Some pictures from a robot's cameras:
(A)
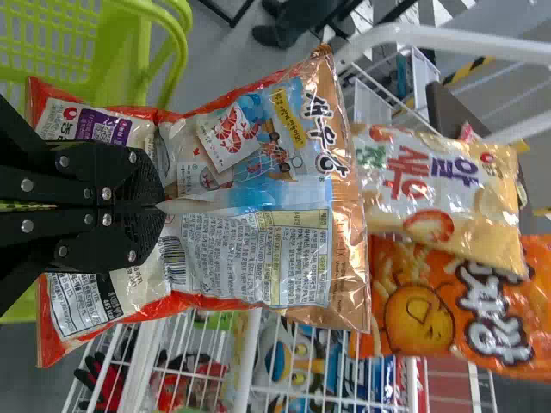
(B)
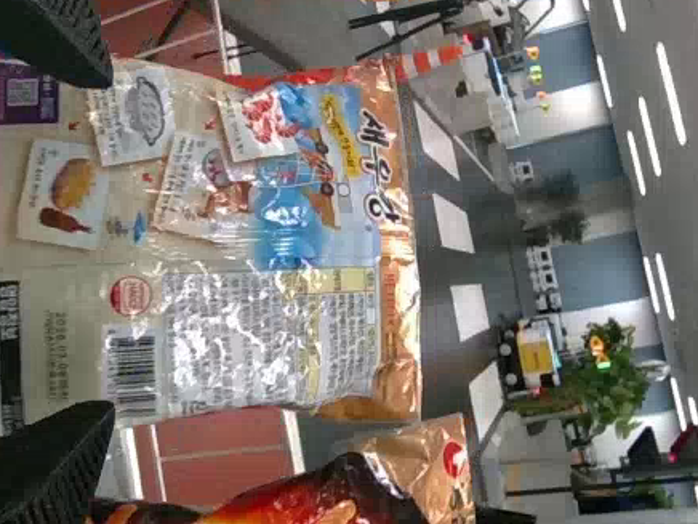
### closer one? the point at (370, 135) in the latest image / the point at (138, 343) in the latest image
the point at (138, 343) in the latest image

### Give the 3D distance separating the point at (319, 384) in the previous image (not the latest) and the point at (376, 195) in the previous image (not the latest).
27.1 cm

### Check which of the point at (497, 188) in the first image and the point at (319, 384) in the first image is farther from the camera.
the point at (319, 384) in the first image

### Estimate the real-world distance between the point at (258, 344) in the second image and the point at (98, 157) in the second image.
9.6 cm

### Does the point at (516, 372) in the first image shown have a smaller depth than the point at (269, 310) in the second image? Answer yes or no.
no

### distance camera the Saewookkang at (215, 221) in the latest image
25.2 cm

